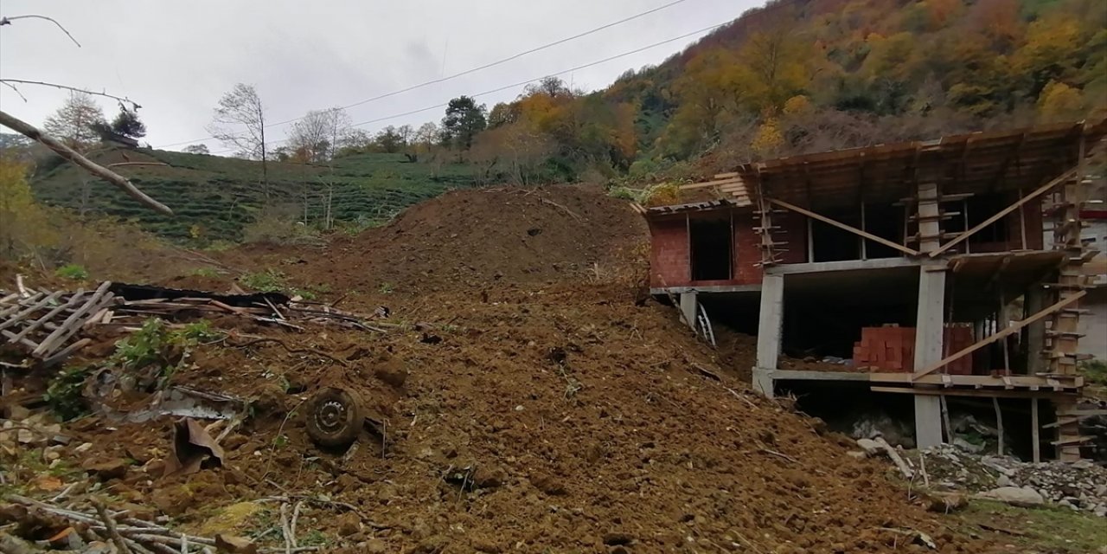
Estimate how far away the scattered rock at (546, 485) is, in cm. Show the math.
Edge pixels: (532, 476), (566, 494)
True size ≈ 26.7 cm
Apparent size = sqrt((566 - 532)^2 + (494 - 476)^2) = 38 px
Focal length ≈ 650 px
Distance = focal length * true size / apparent size = 650 * 26.7 / 38 = 456.7 cm
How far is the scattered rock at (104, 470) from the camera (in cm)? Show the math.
Edge pixels: (84, 470), (129, 468)
True size ≈ 27.2 cm
Apparent size = sqrt((129 - 84)^2 + (470 - 468)^2) = 45 px
Distance = focal length * true size / apparent size = 650 * 27.2 / 45 = 392.9 cm
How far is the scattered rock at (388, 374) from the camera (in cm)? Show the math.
Edge pixels: (372, 372), (408, 372)
True size ≈ 29.8 cm
Apparent size = 408 - 372 = 36 px
Distance = focal length * true size / apparent size = 650 * 29.8 / 36 = 538.1 cm
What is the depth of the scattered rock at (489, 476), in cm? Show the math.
Edge pixels: (473, 478), (505, 478)
True size ≈ 21.2 cm
Apparent size = 505 - 473 = 32 px
Distance = focal length * true size / apparent size = 650 * 21.2 / 32 = 430.6 cm
